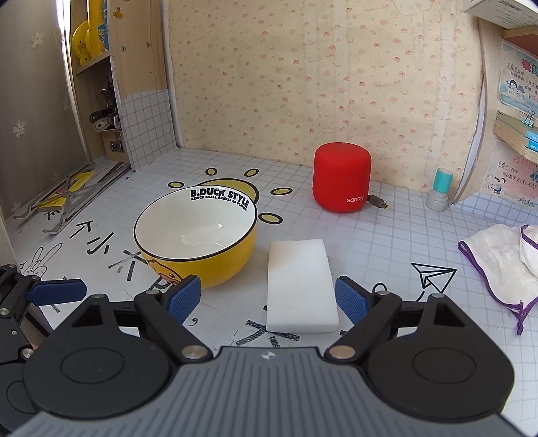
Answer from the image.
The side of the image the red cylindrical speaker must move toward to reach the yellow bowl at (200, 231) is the left.
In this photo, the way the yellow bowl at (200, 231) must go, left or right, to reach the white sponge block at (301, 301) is right.
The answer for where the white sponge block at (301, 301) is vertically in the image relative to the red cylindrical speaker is down.
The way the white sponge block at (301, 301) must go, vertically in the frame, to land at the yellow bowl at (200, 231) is up.
